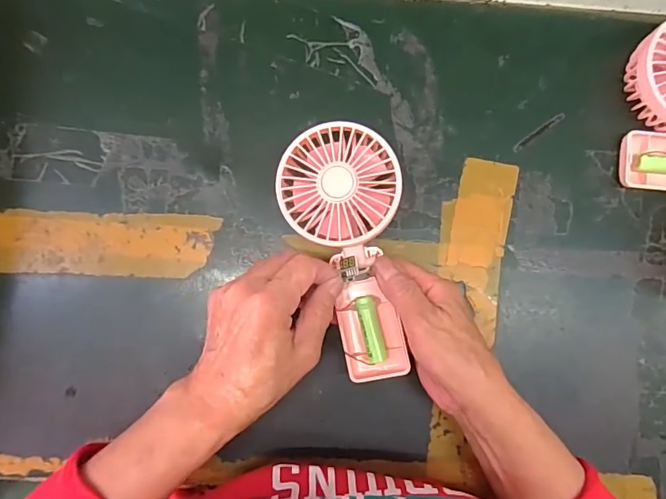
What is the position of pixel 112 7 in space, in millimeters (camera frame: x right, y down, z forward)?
(-173, -191, 377)

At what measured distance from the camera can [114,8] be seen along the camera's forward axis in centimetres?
37.8

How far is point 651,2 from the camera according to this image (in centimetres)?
36.2

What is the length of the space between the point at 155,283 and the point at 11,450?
6.28 inches

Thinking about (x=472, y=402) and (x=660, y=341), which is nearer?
(x=472, y=402)

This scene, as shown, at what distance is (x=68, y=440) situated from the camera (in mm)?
360

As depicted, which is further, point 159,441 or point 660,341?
point 660,341

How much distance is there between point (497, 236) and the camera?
1.220 feet

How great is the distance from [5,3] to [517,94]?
415mm

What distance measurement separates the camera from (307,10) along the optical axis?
0.379 metres

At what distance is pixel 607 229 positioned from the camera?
1.214ft

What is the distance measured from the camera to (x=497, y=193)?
0.373 metres

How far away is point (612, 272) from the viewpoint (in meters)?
0.370

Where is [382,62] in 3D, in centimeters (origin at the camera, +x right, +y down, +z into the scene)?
(4.0, -15.1, 37.8)

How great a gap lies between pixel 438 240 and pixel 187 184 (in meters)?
0.204

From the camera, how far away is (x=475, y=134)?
0.377m

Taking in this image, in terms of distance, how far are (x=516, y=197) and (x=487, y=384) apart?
16.1cm

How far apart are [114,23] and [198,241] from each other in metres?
0.186

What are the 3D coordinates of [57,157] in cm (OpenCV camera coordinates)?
(-21.5, -7.2, 37.6)

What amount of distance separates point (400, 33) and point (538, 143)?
0.471ft

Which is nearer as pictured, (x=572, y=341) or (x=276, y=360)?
(x=276, y=360)
